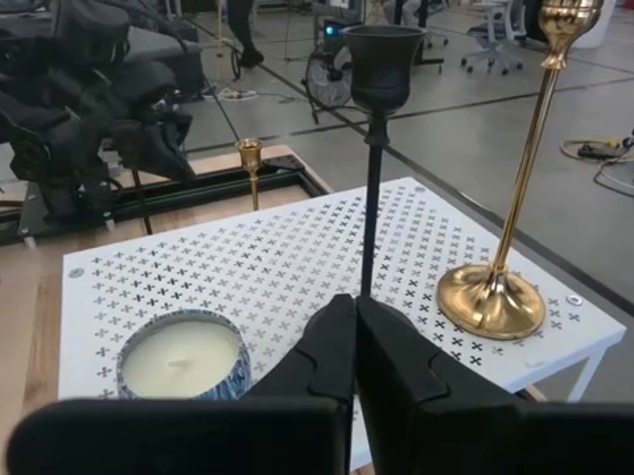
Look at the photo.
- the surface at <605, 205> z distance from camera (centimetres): 231.9
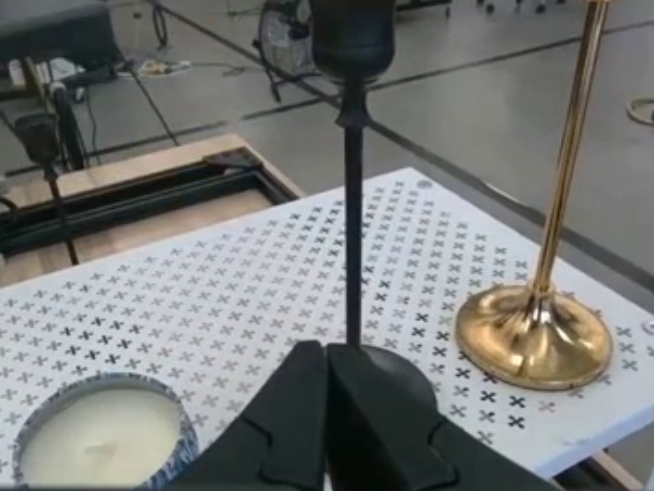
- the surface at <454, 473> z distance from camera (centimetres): 6.2
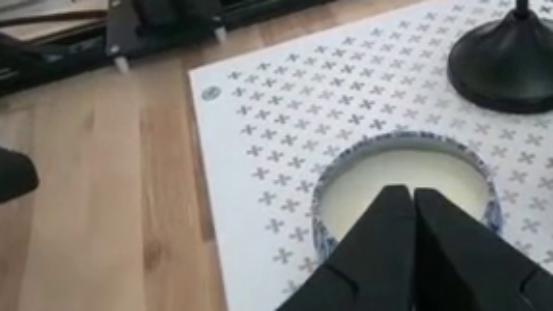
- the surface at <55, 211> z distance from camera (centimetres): 52.6
